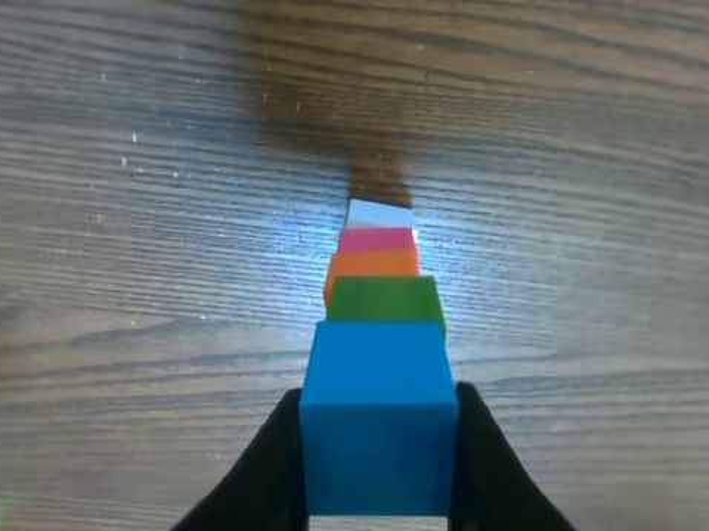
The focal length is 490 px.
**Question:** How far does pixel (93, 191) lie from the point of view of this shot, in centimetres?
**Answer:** 19.8

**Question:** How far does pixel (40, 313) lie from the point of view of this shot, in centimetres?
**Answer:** 22.1

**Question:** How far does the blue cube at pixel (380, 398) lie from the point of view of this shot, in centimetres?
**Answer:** 7.9

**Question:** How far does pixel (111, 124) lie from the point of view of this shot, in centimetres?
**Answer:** 18.8

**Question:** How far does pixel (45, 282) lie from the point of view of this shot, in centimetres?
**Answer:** 21.5

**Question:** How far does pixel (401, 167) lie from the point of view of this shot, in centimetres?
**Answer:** 19.1

